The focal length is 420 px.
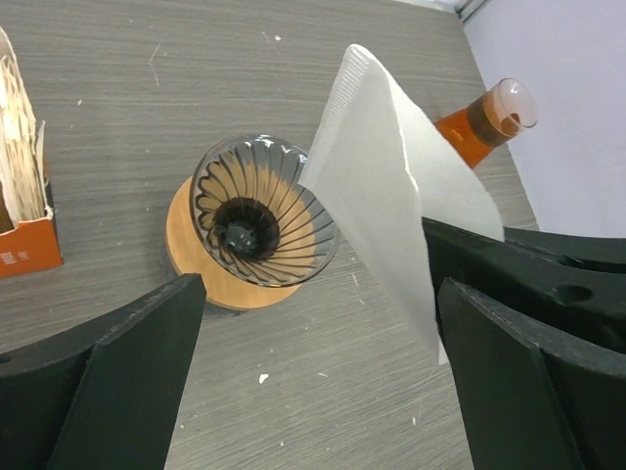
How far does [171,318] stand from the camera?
12.1cm

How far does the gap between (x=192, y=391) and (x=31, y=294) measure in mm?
155

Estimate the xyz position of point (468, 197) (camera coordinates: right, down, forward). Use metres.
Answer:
(0.051, -0.012, 0.137)

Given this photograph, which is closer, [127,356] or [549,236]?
[127,356]

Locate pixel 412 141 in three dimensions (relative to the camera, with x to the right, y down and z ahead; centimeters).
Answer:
(2.9, -2.7, 12.4)

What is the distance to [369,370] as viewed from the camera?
46.4cm

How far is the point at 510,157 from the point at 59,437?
75.7cm

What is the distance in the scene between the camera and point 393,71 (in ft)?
2.095

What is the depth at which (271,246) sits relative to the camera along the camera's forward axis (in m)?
0.339

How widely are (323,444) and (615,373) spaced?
1.312ft

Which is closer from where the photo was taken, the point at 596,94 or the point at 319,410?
the point at 319,410

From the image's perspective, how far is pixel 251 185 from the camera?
12.96 inches

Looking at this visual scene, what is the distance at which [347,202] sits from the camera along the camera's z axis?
6.37 inches

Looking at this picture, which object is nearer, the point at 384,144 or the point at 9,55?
the point at 384,144

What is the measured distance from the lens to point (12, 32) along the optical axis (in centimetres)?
40.9

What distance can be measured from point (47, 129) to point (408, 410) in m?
0.466

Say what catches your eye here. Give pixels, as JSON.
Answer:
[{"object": "glass dripper", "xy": [263, 211]}]

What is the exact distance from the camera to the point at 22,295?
347mm
